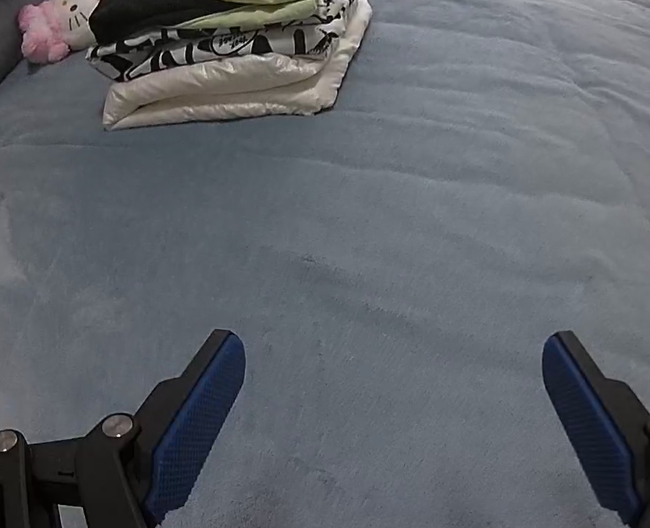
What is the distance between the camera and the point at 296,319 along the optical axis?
1.119ft

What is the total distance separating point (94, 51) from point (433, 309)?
51.8 centimetres

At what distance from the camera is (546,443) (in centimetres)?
26.2

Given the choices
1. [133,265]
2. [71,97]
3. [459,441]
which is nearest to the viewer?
[459,441]

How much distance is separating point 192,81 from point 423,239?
307 millimetres

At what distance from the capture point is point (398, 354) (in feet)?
1.040

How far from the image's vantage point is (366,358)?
0.317 meters

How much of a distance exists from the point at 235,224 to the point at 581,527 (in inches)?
14.36

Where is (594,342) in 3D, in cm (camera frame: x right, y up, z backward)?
(21.0, -6.8, -30.9)

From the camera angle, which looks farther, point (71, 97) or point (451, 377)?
point (71, 97)

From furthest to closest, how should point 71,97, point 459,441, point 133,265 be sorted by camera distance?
point 71,97 → point 133,265 → point 459,441

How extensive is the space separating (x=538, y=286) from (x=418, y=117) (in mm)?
249

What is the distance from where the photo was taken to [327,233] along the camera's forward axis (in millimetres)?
391

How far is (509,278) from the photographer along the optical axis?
350mm

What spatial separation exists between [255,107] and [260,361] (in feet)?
0.985

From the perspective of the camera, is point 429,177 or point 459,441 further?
point 429,177

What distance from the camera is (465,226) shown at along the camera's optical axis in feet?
1.270

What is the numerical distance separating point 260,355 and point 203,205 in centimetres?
16.7

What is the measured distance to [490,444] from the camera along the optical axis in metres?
0.269

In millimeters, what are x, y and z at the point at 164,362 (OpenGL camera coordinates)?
(-122, -75, -322)

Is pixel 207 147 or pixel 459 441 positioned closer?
pixel 459 441

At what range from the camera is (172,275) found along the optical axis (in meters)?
0.372

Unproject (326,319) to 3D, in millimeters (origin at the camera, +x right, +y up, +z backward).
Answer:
(1, -42, -340)
